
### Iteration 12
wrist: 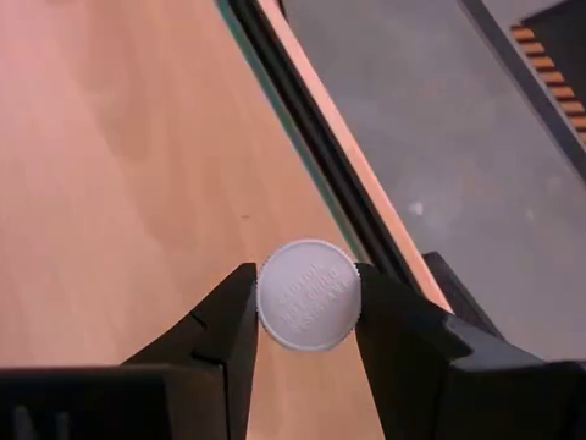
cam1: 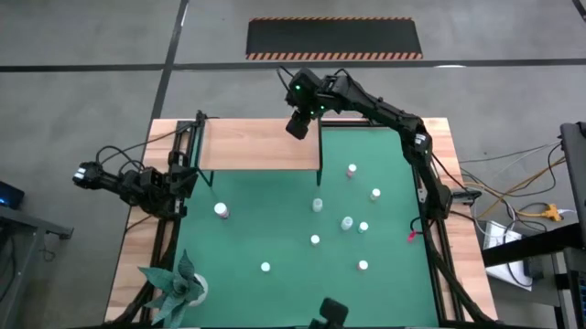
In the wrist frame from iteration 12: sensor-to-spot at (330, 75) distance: 1.33 meters

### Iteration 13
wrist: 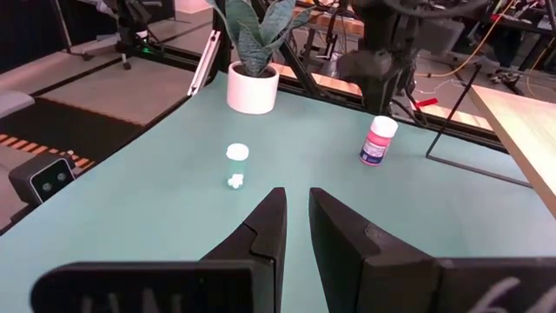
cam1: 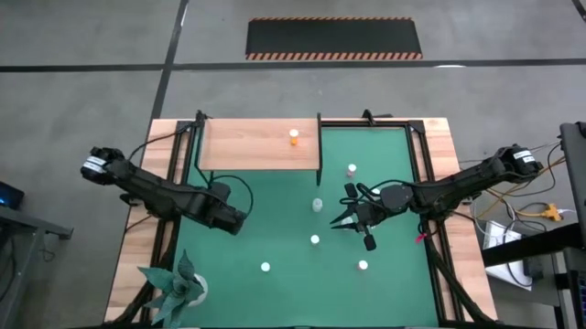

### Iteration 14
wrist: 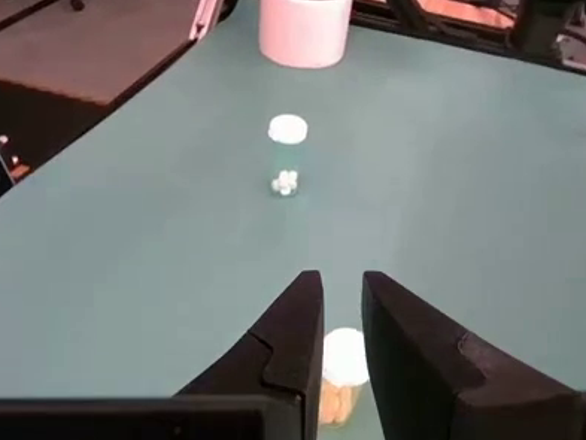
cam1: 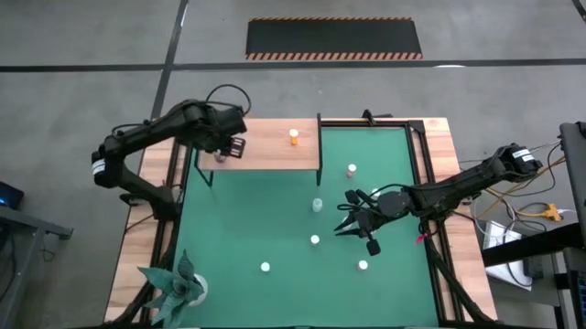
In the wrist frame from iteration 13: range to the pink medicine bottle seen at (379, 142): 0.45 meters
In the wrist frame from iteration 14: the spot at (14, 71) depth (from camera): 2.10 meters
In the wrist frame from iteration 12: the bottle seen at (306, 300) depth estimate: 0.10 meters
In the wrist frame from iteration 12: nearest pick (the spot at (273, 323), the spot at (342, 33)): the spot at (273, 323)
